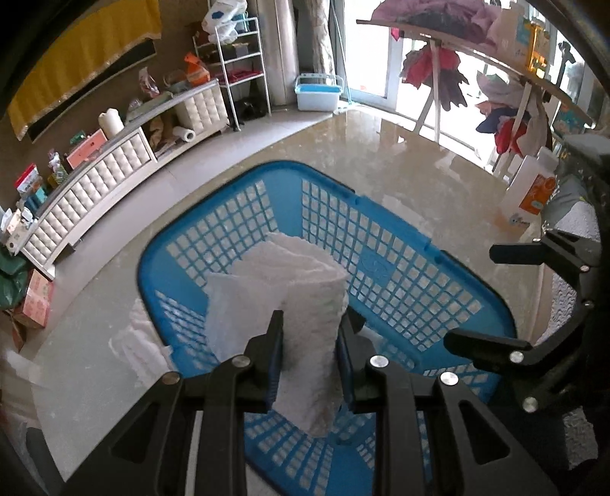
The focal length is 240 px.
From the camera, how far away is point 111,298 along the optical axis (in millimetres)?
277

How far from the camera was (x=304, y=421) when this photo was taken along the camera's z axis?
0.305 feet

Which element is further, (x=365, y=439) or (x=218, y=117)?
(x=218, y=117)

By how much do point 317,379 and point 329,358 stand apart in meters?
0.012

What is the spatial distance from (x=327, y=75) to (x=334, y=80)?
0.233ft

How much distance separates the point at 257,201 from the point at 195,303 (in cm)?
11.5

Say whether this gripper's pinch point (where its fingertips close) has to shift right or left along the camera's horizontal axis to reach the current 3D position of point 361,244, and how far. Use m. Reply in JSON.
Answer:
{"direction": "right", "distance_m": 0.046}

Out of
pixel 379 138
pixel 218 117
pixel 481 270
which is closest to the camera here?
pixel 481 270

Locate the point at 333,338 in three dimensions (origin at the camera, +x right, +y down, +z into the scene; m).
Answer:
(0.011, 0.035, 0.094)

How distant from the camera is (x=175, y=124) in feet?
4.193

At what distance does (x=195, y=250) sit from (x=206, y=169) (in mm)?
1166

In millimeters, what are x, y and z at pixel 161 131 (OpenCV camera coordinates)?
(-967, -819, 1171)

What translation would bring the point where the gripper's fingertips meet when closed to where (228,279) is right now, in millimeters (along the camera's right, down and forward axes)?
(-47, -20, 4)

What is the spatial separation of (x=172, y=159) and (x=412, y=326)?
1.547 meters

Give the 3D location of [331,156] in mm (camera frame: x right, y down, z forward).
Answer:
(46, -188, 421)

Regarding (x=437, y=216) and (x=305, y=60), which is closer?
(x=437, y=216)

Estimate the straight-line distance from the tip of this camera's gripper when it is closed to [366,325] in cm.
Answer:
14.1

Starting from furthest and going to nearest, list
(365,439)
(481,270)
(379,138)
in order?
(379,138) → (481,270) → (365,439)

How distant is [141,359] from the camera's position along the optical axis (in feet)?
0.698

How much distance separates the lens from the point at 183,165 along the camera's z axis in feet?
3.977

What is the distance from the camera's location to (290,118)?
1.437 meters

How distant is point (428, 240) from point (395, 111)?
181.3 centimetres

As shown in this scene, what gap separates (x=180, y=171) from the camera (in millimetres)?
1181

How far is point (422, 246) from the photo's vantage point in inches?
5.70

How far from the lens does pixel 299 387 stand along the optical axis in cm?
9.7

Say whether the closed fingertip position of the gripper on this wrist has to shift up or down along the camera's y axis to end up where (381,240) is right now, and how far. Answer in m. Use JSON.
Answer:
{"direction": "up", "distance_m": 0.045}

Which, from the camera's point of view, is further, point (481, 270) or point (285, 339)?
point (481, 270)
